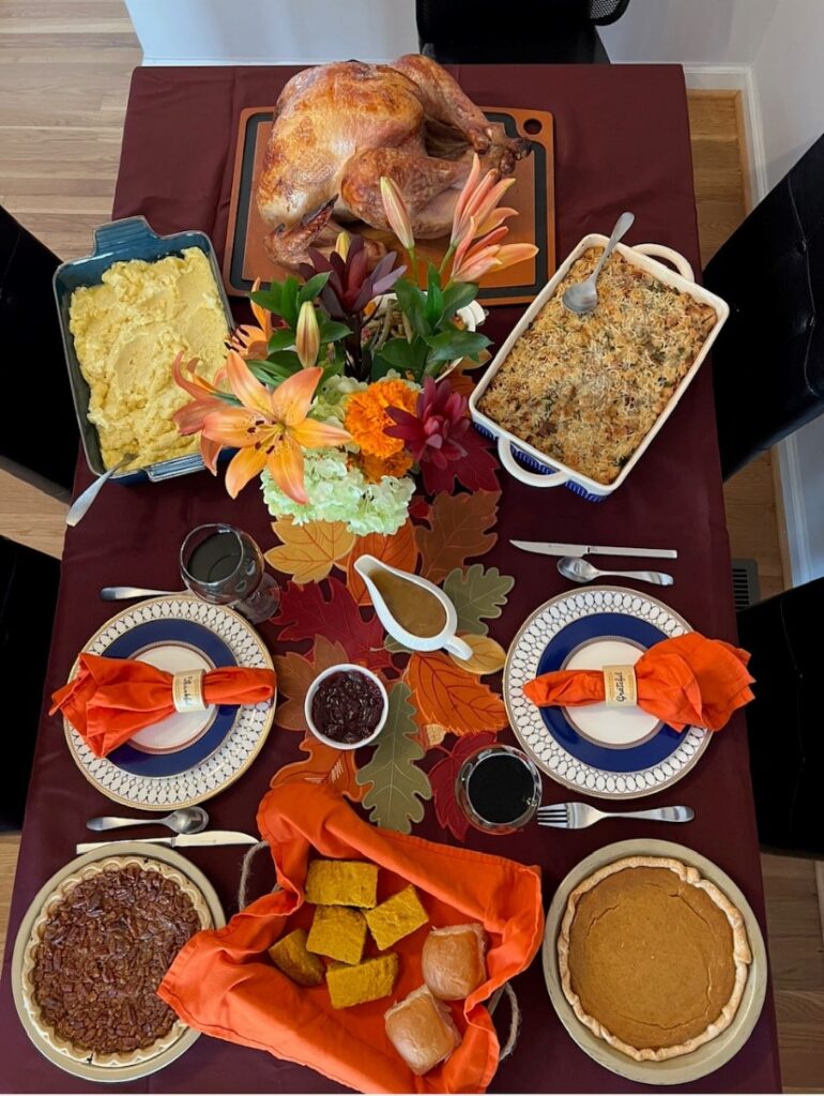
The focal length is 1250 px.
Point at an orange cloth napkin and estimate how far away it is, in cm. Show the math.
Position in the image: (141, 697)
Edge pixels: (49, 711), (273, 680)
Apparent span = √((273 − 49)² + (711 − 680)²) = 226 px
True span ≈ 29.3 cm
Depth = focal length × true span / apparent span = 1250 × 29.3 / 226 = 162.1 cm
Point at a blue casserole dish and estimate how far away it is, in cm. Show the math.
Position in the image: (91, 274)
Edge pixels: (118, 481), (128, 217)
Apparent span = √((128 − 118)² + (481 − 217)²) = 264 px
True span ≈ 37.4 cm
Depth = focal length × true span / apparent span = 1250 × 37.4 / 264 = 177.1 cm
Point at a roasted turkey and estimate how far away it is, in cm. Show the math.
Position in the image: (367, 148)
Edge pixels: (258, 189), (484, 116)
Apparent span = √((484 − 258)² + (189 − 116)²) = 237 px
True span ≈ 33.7 cm
Depth = focal length × true span / apparent span = 1250 × 33.7 / 237 = 177.7 cm
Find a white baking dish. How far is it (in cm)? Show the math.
Position in the image: (535, 456)
Edge pixels: (517, 477), (677, 253)
Apparent span = √((677 − 517)² + (477 − 253)²) = 275 px
True span ≈ 37.2 cm
Depth = focal length × true span / apparent span = 1250 × 37.2 / 275 = 169.1 cm
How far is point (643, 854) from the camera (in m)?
1.59
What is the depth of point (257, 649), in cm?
170.2
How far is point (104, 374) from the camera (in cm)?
176.0
